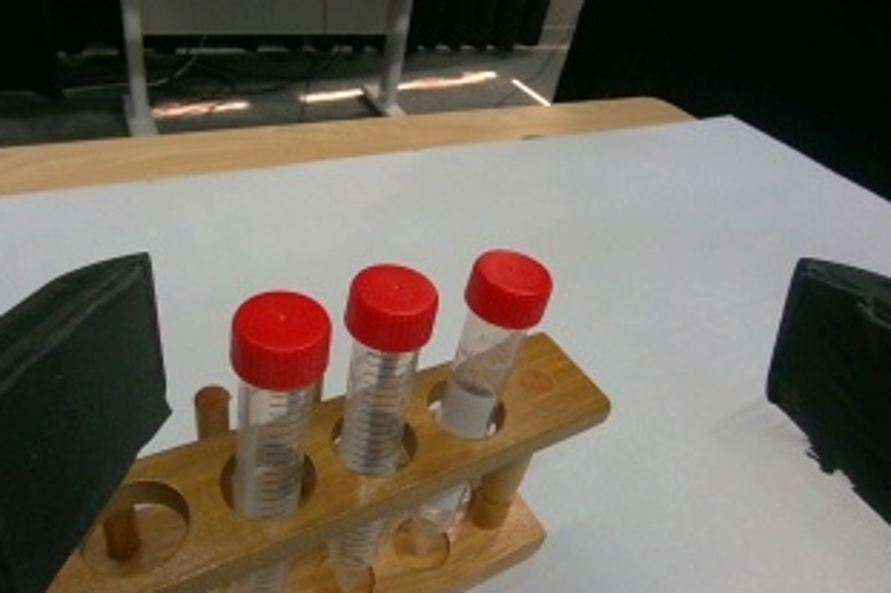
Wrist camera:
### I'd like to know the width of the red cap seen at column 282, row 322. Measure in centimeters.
1.9 cm

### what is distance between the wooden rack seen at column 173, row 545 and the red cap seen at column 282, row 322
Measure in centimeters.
5.9 cm

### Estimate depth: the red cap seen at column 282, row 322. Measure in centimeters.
12.9 cm

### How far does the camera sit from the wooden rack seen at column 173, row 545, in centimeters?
14.0 cm

